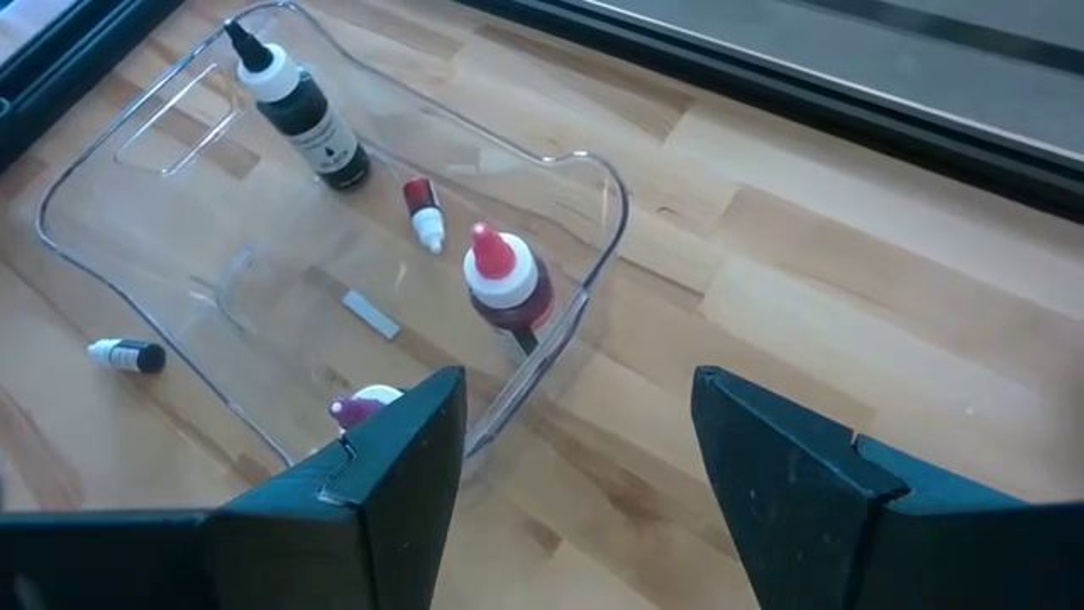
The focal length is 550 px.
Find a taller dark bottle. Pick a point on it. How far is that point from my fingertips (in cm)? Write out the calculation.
Where the fingertips would meet: at (594, 398), depth ≈ 10.9 cm
Taller dark bottle: at (298, 110), depth ≈ 30.4 cm
Forward = object depth - fingertip depth = 30.4 - 10.9 = 19.5 cm
Right of the fingertips ≈ -14.5 cm
Down from the fingertips ≈ -12.6 cm
Straight-line distance = √(forward² + right² + down²) = √(19.5² + (-14.5)² + (-12.6)²) = 27.4 cm
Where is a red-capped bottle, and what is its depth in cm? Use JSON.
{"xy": [502, 278], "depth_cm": 20.3}
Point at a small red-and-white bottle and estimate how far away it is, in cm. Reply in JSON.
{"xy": [424, 214], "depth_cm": 33.2}
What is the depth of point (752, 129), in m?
0.337
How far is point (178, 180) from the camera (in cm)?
40.0
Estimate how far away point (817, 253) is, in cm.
30.0
